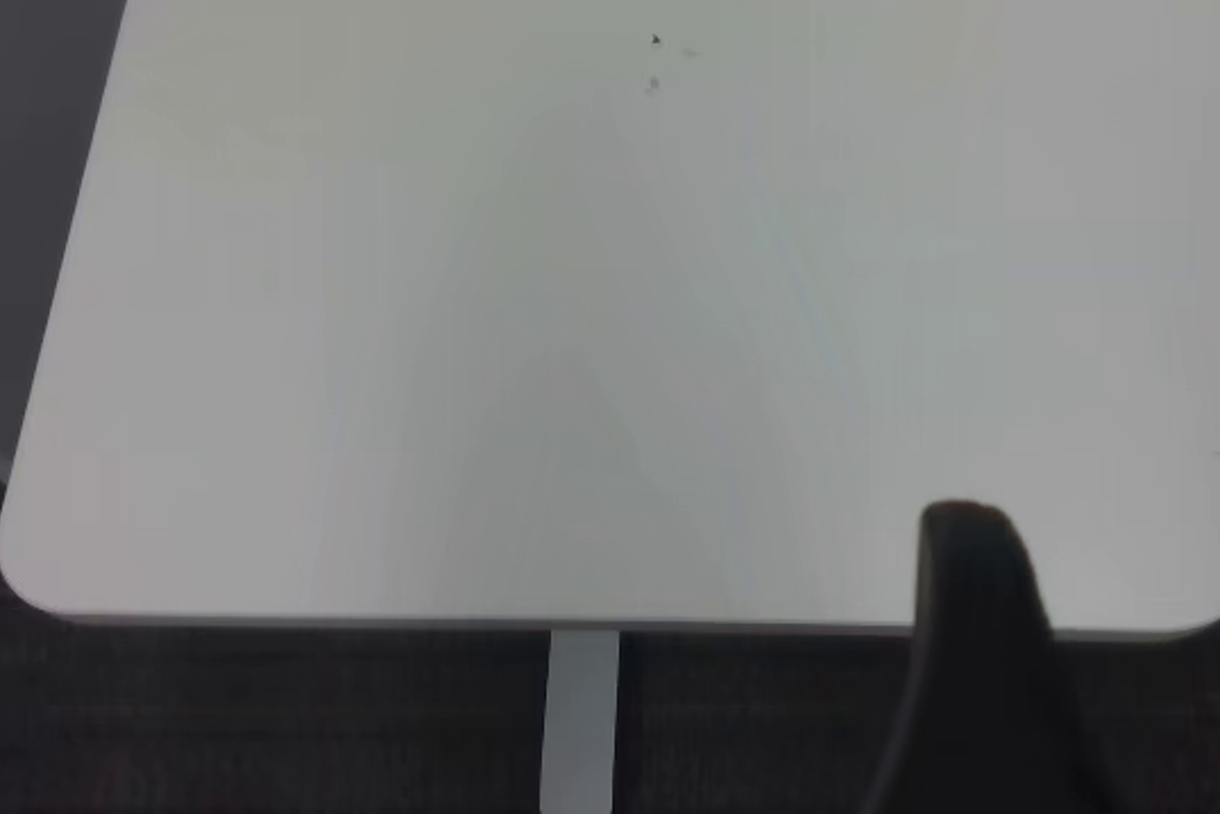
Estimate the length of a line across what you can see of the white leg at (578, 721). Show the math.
True size ≈ 6.1 cm
Opposite edges: (545, 720), (616, 724)
Size in pixels = √((616 − 545)² + (724 − 720)²) = 71 px
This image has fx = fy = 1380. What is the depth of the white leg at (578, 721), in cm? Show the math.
Distance = focal length × true size / size in pixels = 1380 × 6.1 / 71 = 118.6 cm
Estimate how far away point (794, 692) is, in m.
1.230
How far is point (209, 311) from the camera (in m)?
0.519
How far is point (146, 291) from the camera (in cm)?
52.3
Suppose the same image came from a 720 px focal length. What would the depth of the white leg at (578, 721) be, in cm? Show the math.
Distance = focal length × true size / size in pixels = 720 × 6.1 / 71 = 61.9 cm
